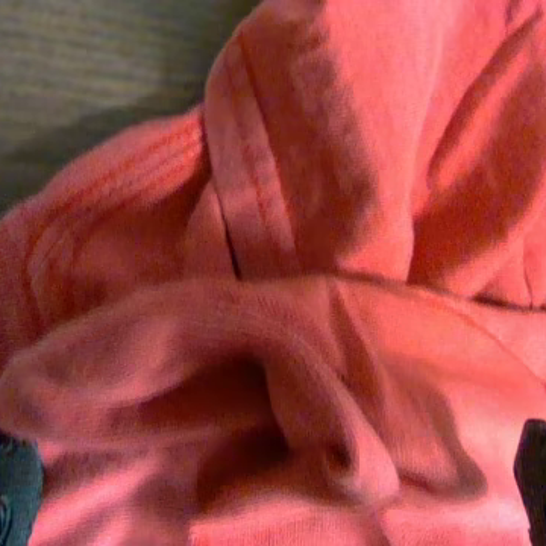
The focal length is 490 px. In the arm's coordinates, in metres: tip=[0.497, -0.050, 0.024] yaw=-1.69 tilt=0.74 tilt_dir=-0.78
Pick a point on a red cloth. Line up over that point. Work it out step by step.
Red cloth: pixel (322, 281)
Going straight down, the gripper lands at: (276, 448)
Gap right in the image ≈ 0.008 m
Gap up in the image ≈ 0.032 m
Image right, in the arm's axes = (cos(yaw), sin(yaw)) = (cos(-1.69), sin(-1.69)) = (-0.119, -0.993)
Image up, in the arm's axes = (-sin(yaw), cos(yaw)) = (0.993, -0.119)
Move = gap right * image right + gap up * image up = 0.008 * (-0.119, -0.993) + 0.032 * (0.993, -0.119) = (0.031, -0.012) m
Goal = tip + move = (0.497, -0.050) + (0.031, -0.012) = (0.528, -0.062) m
Length of the move = sqrt(0.031^2 + (-0.012)^2) = 0.033 m
Lined up before moving (within 0.02 m)? 0.033 >= 0.02, so no
